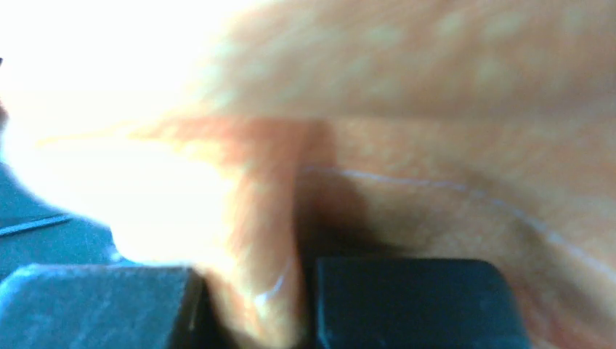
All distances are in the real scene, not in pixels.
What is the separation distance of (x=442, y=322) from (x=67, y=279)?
3.8cm

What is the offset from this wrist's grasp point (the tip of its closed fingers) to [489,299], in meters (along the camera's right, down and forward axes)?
(0.026, -0.005, -0.118)

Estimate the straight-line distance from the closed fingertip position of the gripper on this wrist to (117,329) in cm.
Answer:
12.0

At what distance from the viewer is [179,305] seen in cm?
3.4

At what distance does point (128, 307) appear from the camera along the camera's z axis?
3.1cm

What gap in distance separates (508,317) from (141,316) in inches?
1.40

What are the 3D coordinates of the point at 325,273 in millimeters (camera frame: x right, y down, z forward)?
(2, 11, 35)

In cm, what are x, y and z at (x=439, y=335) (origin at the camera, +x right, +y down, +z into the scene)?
(1.2, 1.5, 2.9)

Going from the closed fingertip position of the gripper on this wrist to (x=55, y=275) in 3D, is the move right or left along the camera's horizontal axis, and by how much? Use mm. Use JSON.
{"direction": "left", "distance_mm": 19}

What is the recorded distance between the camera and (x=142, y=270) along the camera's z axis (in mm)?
34

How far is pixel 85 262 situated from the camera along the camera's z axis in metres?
0.114

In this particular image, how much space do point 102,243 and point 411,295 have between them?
119 millimetres

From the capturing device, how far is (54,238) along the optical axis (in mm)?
115

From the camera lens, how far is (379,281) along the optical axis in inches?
1.30

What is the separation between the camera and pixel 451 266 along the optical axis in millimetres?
33

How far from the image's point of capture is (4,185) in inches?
4.65

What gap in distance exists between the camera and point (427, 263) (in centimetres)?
3.4

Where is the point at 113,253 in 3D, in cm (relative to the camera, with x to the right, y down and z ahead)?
(-7.0, 2.7, 11.3)
